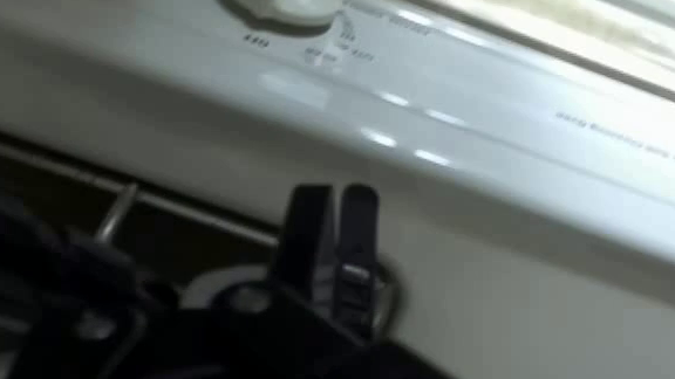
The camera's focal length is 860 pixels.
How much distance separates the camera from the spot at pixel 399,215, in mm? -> Approximately 326 millimeters
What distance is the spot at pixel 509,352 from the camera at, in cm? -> Approximately 34.7 centimeters
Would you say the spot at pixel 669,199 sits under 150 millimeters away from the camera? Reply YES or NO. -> NO
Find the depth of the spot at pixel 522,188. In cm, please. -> Approximately 32.1 centimeters
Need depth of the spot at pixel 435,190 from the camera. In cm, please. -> Approximately 32.0 centimeters
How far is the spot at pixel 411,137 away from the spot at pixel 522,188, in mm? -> Approximately 46 millimeters
